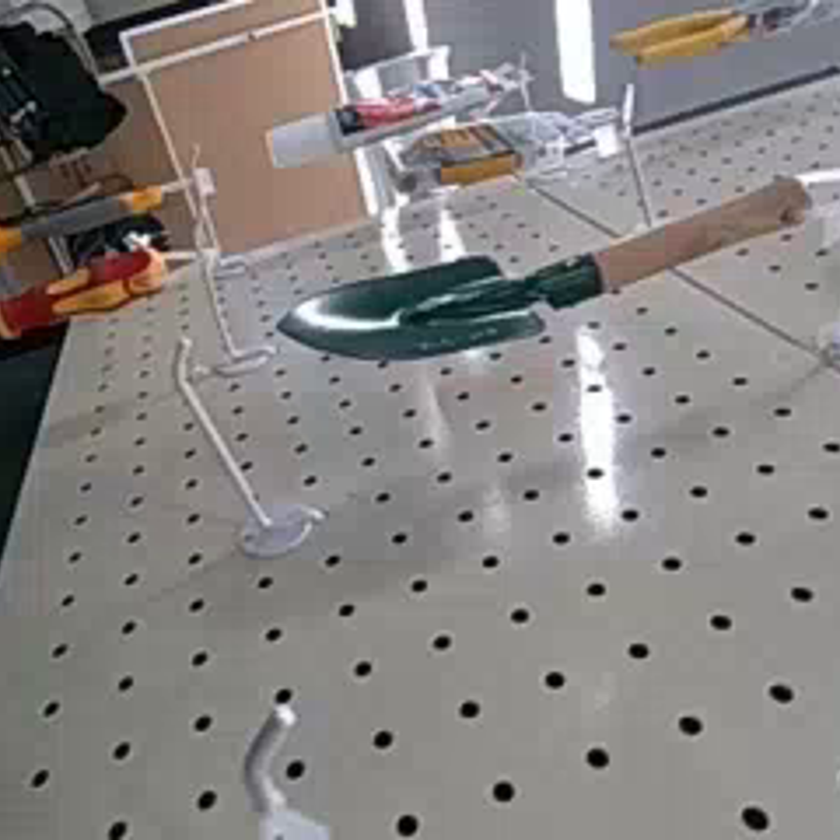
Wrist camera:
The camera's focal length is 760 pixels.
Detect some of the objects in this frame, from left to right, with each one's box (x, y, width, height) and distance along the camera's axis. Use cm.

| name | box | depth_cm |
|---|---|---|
| white metal hook | [172, 336, 154, 220] | 33.1 |
| white metal hook | [242, 704, 56, 112] | 14.0 |
| packaged glue tube | [270, 66, 258, 102] | 57.4 |
| green garden trowel | [280, 178, 532, 182] | 29.0 |
| yellow handled pliers | [609, 7, 147, 59] | 57.7 |

